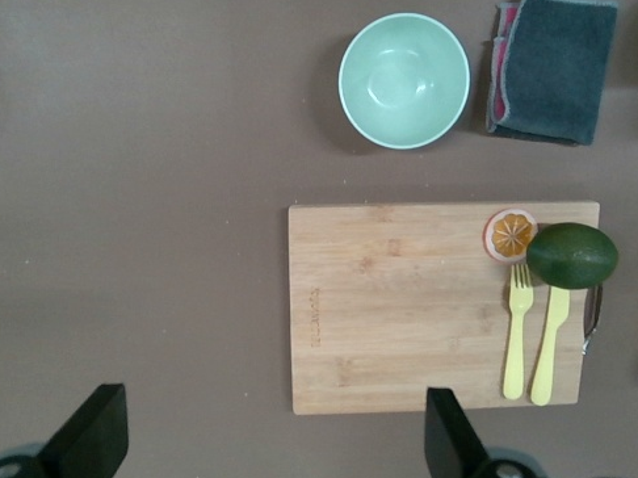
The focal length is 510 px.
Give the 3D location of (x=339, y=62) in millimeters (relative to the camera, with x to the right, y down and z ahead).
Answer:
(20, -176, 499)

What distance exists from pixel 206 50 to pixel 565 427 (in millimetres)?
589

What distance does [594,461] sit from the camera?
0.63m

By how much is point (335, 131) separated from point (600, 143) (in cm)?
28.1

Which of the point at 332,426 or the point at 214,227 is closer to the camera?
the point at 214,227

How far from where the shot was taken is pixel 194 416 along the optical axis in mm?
589

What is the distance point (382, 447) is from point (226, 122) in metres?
0.41

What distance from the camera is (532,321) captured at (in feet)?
1.84

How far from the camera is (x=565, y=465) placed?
62.8 cm

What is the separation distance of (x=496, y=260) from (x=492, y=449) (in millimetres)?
241

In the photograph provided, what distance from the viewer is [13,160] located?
0.51 m

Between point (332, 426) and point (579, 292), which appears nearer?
point (579, 292)

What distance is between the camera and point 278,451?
23.83 inches

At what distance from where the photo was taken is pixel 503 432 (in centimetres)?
61.2

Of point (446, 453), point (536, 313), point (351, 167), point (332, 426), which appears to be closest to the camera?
point (446, 453)

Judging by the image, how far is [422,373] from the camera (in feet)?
1.88

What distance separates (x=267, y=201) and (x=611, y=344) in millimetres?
427

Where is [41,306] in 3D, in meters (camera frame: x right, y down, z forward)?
(-0.301, 0.073, 0.548)

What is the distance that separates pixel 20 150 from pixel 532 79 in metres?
0.52

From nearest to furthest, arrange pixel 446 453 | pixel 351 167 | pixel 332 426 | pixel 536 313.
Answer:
pixel 446 453, pixel 351 167, pixel 536 313, pixel 332 426

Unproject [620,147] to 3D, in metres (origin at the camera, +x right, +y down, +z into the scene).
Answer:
(0.319, -0.097, 0.533)

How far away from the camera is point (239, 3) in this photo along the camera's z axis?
1.576 ft

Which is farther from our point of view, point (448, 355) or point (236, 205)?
point (448, 355)
